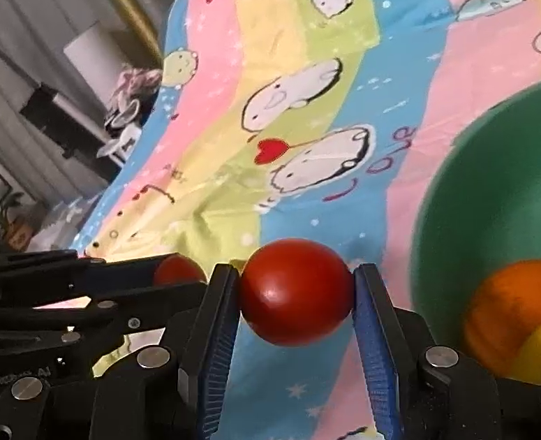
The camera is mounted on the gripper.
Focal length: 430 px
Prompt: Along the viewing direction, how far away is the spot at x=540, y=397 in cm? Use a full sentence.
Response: Relative to the camera, the spot at x=540, y=397 sits at a depth of 6.8 cm.

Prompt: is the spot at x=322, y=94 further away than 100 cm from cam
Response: No

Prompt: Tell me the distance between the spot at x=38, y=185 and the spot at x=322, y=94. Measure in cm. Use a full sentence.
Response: Going straight from the spot at x=38, y=185 to the spot at x=322, y=94 covers 223.8 cm.

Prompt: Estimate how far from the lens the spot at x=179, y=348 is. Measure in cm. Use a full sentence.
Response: In camera coordinates, the spot at x=179, y=348 has a depth of 9.0 cm.

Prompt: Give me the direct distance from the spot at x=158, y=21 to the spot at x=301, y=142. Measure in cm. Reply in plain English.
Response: Straight-line distance, the spot at x=158, y=21 to the spot at x=301, y=142: 90.0 cm.

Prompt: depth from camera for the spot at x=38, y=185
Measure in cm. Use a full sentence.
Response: The z-distance from the camera to the spot at x=38, y=185 is 224.8 cm.

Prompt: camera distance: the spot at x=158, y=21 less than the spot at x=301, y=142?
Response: No

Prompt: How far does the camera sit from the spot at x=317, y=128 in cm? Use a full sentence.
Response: As far as I can tell, the spot at x=317, y=128 is 47.0 cm from the camera.

